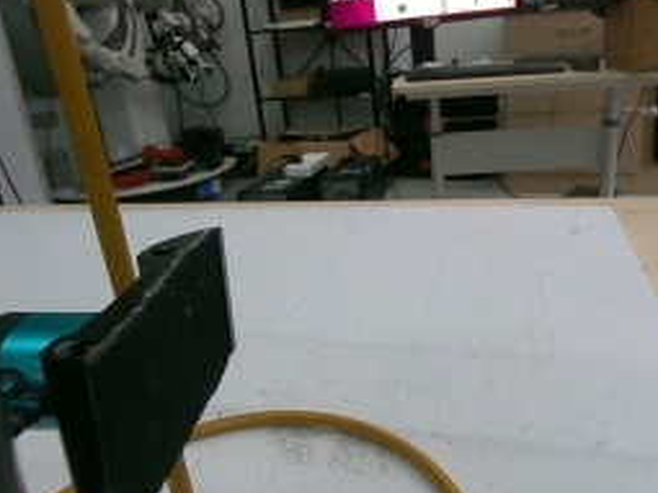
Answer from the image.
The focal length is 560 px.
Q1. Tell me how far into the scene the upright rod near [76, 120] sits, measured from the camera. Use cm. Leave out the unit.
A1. 11.7

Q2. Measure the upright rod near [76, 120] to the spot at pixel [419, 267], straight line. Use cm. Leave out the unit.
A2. 27.6

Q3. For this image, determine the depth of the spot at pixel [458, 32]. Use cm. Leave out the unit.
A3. 277.9

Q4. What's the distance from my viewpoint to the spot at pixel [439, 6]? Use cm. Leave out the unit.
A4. 166.6

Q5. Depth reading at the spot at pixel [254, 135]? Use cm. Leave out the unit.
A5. 359.9

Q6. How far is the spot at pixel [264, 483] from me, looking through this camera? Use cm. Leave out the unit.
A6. 20.9

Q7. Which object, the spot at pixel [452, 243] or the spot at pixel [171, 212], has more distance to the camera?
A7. spot at pixel [171, 212]

